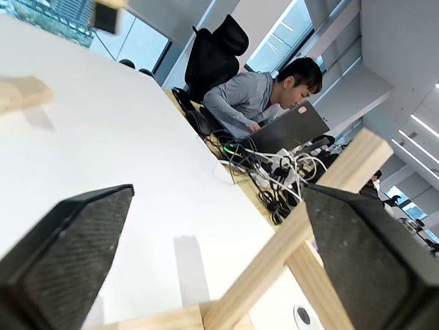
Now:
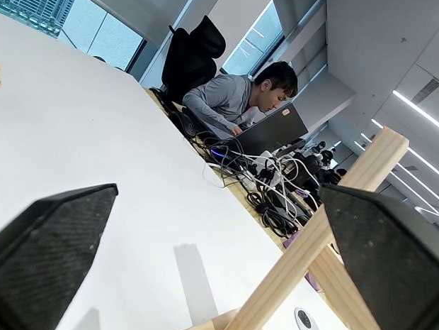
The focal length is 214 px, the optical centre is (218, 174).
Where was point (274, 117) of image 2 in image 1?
[289, 115]
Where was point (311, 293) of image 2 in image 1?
hidden
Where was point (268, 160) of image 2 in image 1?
[283, 159]
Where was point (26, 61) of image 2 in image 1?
[54, 68]
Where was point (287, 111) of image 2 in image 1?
[304, 108]
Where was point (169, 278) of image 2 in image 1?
[166, 265]
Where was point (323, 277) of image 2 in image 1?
[298, 271]
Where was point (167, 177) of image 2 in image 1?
[176, 174]
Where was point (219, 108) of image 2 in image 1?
[240, 106]
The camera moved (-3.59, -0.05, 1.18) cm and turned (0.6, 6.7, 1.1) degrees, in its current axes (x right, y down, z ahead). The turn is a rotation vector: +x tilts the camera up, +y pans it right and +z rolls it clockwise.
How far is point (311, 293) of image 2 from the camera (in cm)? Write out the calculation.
In image 1: hidden, so can't triangulate
Depth by eye ≈ 42.3 cm
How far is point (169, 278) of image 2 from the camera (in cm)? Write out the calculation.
In image 1: (166, 265)
Lens distortion: small
Corrected for the turn = (166, 265) rotated by (-0.6, -6.7, -1.1) degrees = (140, 272)
Disparity in x = 140 - 169 = -29 px
Pixels from centre = 140 - 218 = -78 px
Depth = (focal length * move right - pixels from centre * move ahead) / disparity = (214 * (-3.59) - (-78) * 1.18) / (-29) = (-768.26 - (-92.04)) / (-29) = -676.22 / (-29) = 23.3 cm
